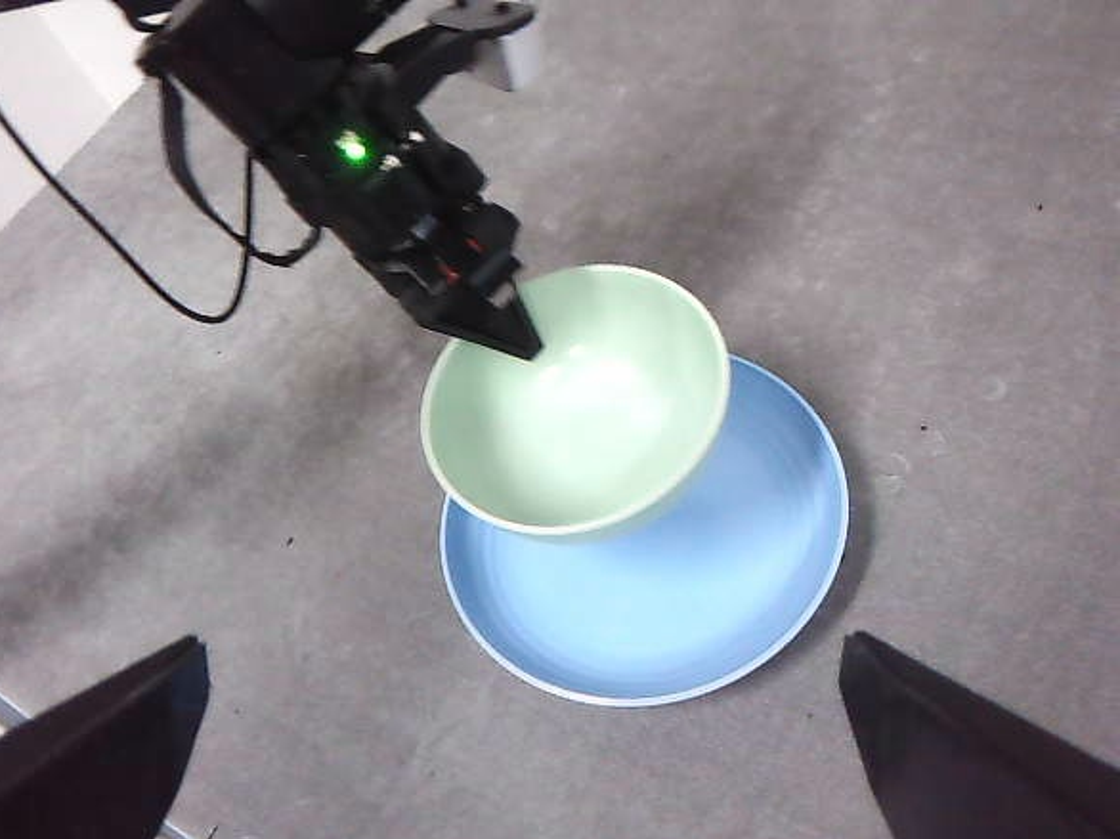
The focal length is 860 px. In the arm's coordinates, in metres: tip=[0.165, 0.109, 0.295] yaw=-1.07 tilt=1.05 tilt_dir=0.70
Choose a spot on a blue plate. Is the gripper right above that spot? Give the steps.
Blue plate: at (658, 612)
Going straight down, the gripper lands: below the image
Gap right in the image ≈ -0.022 m
Gap up in the image ≈ 0.135 m
Image right, in the arm's axes = (cos(yaw), sin(yaw)) = (cos(-1.07), sin(-1.07)) = (0.480, -0.877)
Image up, in the arm's axes = (-sin(yaw), cos(yaw)) = (0.877, 0.480)
Move = gap right × image right + gap up × image up = -0.022 × (0.480, -0.877) + 0.135 × (0.877, 0.480) = (0.108, 0.084) m
Goal = tip + move = (0.165, 0.109) + (0.108, 0.084) = (0.273, 0.193) m
Distance to move = √(0.108² + 0.084²) = 0.137 m
Lined up (within 0.02 m)? 0.137 ≥ 0.02, so no
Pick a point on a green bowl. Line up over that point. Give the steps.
Green bowl: at (566, 444)
Going straight down, the gripper lands: below the image
Gap right in the image ≈ -0.049 m
Gap up in the image ≈ 0.201 m
Image right, in the arm's axes = (cos(yaw), sin(yaw)) = (cos(-1.07), sin(-1.07)) = (0.480, -0.877)
Image up, in the arm's axes = (-sin(yaw), cos(yaw)) = (0.877, 0.480)
Move = gap right × image right + gap up × image up = -0.049 × (0.480, -0.877) + 0.201 × (0.877, 0.480) = (0.153, 0.139) m
Goal = tip + move = (0.165, 0.109) + (0.153, 0.139) = (0.318, 0.248) m
Distance to move = √(0.153² + 0.139²) = 0.207 m
Lined up before moving (within 0.02 m)? 0.207 ≥ 0.02, so no
